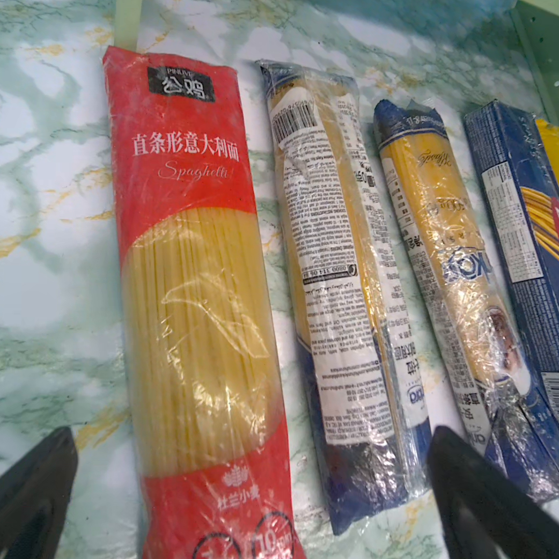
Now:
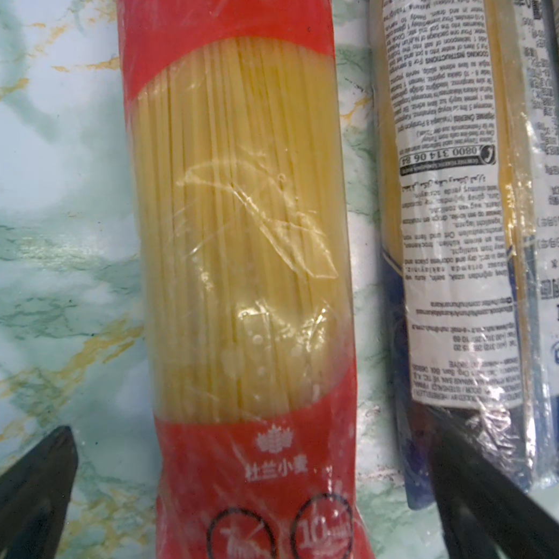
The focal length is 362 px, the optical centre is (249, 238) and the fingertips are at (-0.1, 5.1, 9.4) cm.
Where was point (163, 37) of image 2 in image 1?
[150, 208]
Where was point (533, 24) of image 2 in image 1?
[369, 191]
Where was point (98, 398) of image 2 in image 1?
[89, 478]
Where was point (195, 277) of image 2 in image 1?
[176, 365]
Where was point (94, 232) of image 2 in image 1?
[88, 339]
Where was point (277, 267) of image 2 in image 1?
[230, 353]
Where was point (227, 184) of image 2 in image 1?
[195, 300]
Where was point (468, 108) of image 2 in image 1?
[337, 242]
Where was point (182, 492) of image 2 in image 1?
[170, 532]
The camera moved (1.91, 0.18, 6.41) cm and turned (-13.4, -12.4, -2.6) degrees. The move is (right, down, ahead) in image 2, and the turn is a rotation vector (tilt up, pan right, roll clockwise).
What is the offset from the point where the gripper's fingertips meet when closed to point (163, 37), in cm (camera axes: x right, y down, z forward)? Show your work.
Same point in image 1: (150, 208)
Lens distortion: small, but non-square pixels can throw off triangulation
Depth by eye: about 11.8 cm
Right of the camera: about -2.8 cm
Down from the camera: about -6.1 cm
From the fingertips = (right, down, depth) - fingertips = (-2.8, -6.1, 11.8) - (-0.1, 5.1, 9.4) = (-2.7, -11.2, 2.4) cm
Is that point where the fingertips would close? no
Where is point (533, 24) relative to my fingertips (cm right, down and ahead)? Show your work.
Same point in image 1: (369, 191)
Lens distortion: small, but non-square pixels can throw off triangulation
Depth by eye: about 14.5 cm
Right of the camera: about 11.4 cm
Down from the camera: about -8.0 cm
From the fingertips = (right, down, depth) - fingertips = (11.4, -8.0, 14.5) - (-0.1, 5.1, 9.4) = (11.5, -13.1, 5.1) cm
Is that point where the fingertips would close? no
